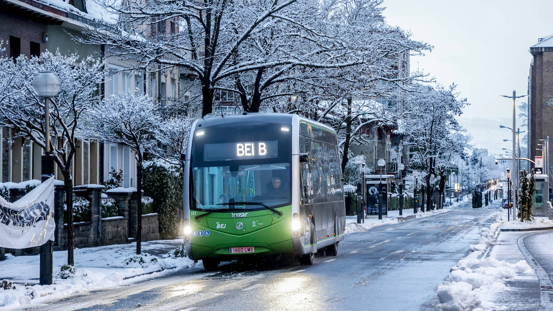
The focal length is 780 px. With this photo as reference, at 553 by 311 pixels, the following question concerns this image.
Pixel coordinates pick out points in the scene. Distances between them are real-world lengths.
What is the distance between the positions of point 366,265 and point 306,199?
212cm

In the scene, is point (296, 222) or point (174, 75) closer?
point (296, 222)

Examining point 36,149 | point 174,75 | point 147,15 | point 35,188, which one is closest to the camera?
point 35,188

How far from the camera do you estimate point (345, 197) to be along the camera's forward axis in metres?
65.1

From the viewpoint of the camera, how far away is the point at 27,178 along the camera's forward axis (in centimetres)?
2828

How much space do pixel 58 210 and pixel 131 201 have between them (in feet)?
17.5

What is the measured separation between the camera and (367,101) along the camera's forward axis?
49.3 meters

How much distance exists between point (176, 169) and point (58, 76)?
11614mm

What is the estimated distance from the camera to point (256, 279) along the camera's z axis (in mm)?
15219

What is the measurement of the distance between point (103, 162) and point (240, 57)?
42.7 ft

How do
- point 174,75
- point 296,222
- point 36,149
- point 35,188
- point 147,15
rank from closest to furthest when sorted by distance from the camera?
point 35,188 < point 296,222 < point 147,15 < point 36,149 < point 174,75

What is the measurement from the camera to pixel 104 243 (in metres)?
24.7

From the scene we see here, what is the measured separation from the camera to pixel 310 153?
19219 millimetres

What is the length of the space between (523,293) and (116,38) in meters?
13.6

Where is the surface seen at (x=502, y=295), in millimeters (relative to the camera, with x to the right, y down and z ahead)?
(3263, 2019, 11219)

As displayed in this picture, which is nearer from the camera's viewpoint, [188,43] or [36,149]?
[188,43]

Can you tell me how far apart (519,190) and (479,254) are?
3909 centimetres

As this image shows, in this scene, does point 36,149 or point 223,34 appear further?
point 36,149

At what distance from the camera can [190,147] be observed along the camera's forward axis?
1786 cm

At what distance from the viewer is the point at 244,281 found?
14.8 meters

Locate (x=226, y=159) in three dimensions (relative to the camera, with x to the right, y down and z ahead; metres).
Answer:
(-1.12, 0.08, 17.52)

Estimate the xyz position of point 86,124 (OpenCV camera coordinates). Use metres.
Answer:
(-7.61, -1.26, 31.14)

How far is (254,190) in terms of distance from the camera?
56.9 feet
